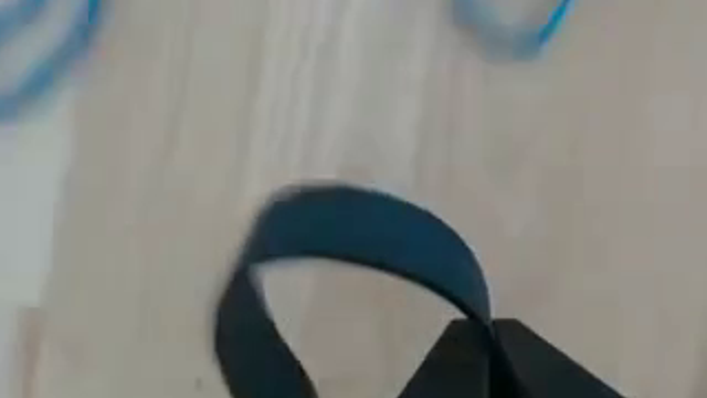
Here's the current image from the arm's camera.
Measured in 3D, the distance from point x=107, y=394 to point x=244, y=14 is 11 centimetres.
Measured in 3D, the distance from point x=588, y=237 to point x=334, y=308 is 7 centimetres.
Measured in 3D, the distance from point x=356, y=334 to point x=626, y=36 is 11 centimetres.
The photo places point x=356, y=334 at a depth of 20 centimetres.
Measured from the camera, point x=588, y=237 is 20 centimetres away.
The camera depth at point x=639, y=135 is 20 centimetres.
